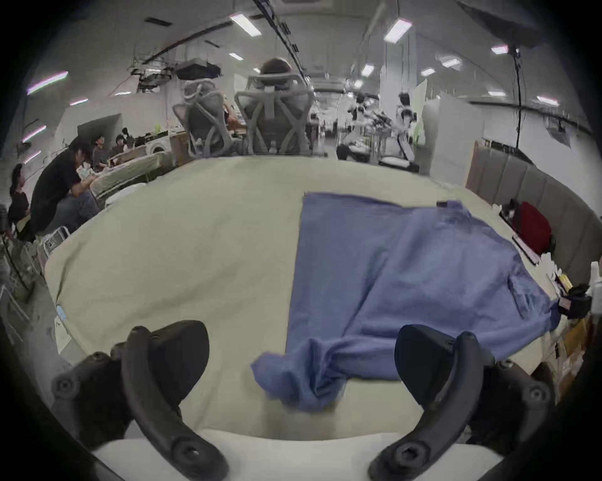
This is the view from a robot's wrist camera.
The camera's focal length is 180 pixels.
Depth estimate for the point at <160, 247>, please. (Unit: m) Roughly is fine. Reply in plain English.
From the viewpoint of this photo, the point at <160, 247> is 0.26 metres away.

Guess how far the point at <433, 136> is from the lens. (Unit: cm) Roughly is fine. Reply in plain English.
The point at <433, 136> has a depth from the camera of 222 centimetres.

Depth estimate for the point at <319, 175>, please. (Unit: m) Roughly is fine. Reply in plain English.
In this image, the depth of the point at <319, 175> is roughly 0.65 metres.

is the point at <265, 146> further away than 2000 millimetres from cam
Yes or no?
No

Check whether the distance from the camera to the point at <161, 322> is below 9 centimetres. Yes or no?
No

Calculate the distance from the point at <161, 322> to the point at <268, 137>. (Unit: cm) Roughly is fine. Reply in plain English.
As the crow flies, the point at <161, 322> to the point at <268, 137> is 125 centimetres.

